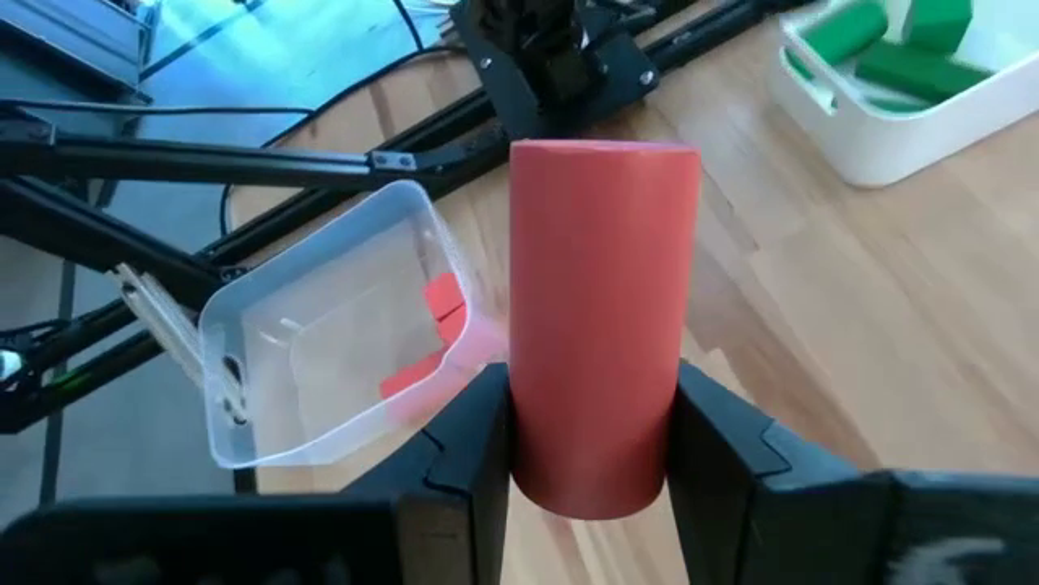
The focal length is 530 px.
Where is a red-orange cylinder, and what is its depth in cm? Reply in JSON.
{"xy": [604, 195], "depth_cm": 7.1}
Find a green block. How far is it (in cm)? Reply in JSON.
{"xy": [918, 72], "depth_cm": 34.2}
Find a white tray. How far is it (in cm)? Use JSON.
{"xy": [879, 145], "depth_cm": 30.2}
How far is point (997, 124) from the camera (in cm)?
31.4
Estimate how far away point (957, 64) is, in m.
0.34
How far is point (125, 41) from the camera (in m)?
2.53
